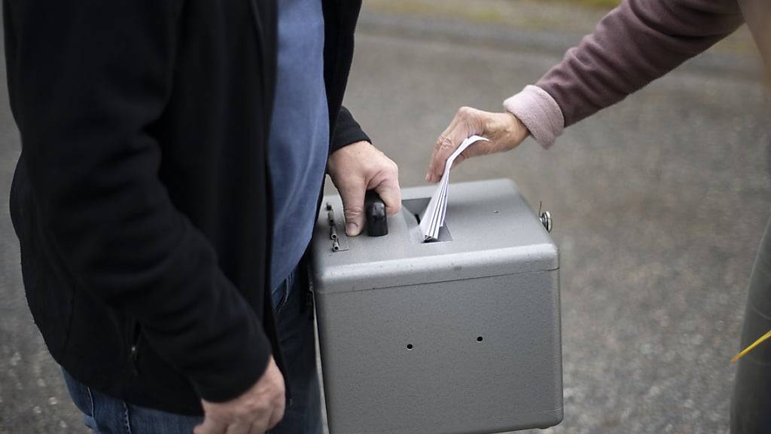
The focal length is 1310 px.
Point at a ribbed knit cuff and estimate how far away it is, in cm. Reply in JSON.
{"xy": [537, 114], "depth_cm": 193.2}
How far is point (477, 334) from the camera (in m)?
1.659
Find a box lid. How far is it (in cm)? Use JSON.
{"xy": [457, 251], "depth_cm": 164.6}
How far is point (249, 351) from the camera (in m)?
1.386
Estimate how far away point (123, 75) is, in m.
1.267
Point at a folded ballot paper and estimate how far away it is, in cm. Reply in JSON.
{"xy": [441, 196], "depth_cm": 174.2}
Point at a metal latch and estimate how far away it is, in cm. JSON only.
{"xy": [333, 231], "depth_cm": 171.8}
